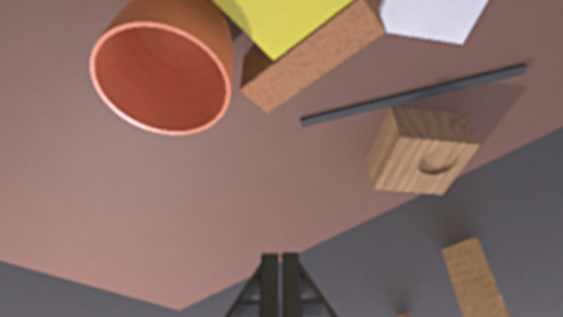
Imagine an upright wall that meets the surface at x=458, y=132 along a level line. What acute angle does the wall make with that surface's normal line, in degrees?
90
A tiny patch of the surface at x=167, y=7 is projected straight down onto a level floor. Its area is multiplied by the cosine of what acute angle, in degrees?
88
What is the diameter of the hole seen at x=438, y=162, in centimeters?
3.8
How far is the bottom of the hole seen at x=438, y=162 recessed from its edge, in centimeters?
0.7
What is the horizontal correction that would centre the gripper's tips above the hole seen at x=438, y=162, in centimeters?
20.1
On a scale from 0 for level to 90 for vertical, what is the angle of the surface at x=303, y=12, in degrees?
0
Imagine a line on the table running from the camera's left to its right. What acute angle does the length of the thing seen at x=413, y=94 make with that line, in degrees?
18
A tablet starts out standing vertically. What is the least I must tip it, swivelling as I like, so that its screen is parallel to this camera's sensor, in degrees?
42
